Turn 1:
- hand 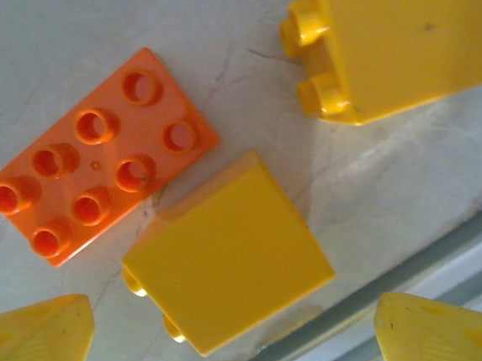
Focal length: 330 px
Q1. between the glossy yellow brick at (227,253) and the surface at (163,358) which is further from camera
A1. the surface at (163,358)

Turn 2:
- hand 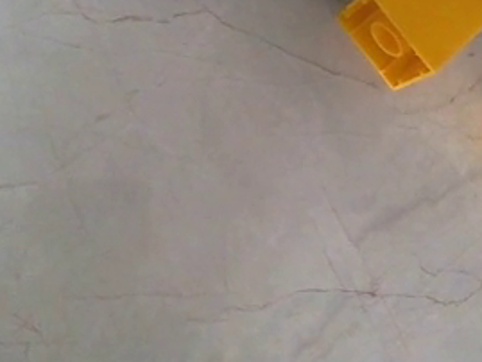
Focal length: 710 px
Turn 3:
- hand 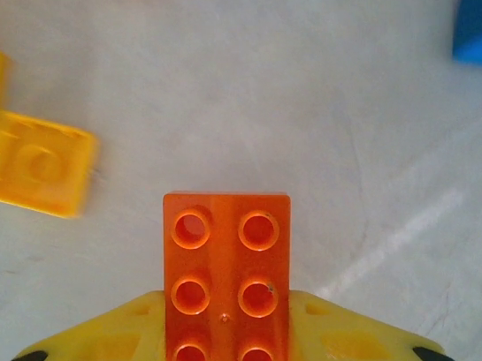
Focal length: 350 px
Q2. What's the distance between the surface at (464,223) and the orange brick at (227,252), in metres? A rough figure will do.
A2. approximately 0.10 m

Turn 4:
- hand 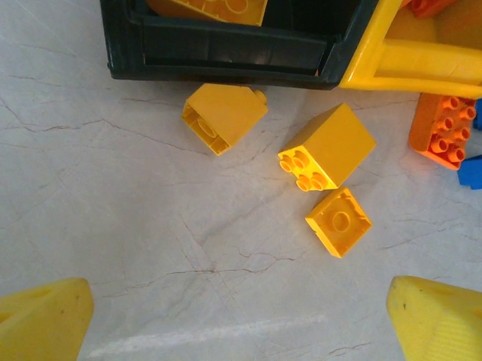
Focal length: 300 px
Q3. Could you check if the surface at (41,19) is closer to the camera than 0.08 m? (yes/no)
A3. no

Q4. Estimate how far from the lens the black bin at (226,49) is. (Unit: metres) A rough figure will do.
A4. approximately 0.14 m

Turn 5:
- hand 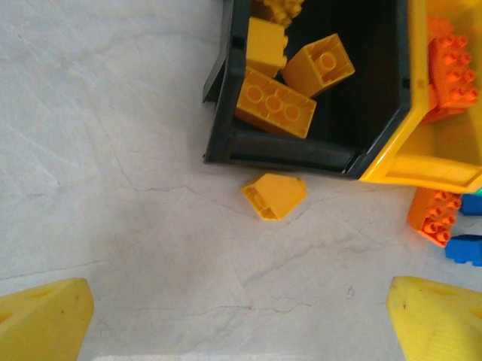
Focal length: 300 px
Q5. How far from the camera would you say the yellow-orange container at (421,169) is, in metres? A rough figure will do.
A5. approximately 0.23 m

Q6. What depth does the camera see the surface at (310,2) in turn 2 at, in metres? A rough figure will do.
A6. approximately 0.22 m

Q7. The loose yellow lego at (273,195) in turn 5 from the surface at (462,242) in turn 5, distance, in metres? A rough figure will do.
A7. approximately 0.20 m

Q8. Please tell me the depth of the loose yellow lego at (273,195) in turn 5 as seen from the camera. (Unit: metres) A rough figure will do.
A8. approximately 0.20 m

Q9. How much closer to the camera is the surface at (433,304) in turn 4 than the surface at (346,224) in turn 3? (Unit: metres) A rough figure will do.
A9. 0.06 m

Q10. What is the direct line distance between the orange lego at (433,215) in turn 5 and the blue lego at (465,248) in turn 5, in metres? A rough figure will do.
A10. approximately 0.05 m

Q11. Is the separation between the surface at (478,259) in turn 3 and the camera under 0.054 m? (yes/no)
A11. no

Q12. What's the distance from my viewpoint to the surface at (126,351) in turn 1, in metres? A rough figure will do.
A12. approximately 0.11 m

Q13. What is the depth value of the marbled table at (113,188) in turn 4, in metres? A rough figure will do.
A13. approximately 0.16 m

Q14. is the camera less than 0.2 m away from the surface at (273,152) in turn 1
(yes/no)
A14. yes

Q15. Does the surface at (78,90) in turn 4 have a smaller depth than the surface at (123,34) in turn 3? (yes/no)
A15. no

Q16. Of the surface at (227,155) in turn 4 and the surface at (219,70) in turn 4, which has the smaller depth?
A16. the surface at (219,70) in turn 4

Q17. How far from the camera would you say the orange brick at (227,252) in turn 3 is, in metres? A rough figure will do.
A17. approximately 0.08 m

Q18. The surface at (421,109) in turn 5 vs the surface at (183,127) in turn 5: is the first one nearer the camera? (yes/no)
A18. yes

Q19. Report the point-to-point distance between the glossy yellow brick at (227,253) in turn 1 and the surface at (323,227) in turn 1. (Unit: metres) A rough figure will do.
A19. approximately 0.04 m

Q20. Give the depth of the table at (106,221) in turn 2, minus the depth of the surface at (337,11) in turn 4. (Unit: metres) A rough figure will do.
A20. 0.06 m

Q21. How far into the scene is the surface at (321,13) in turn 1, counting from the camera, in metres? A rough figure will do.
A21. approximately 0.07 m

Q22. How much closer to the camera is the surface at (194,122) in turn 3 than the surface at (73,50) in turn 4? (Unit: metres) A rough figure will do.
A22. 0.02 m

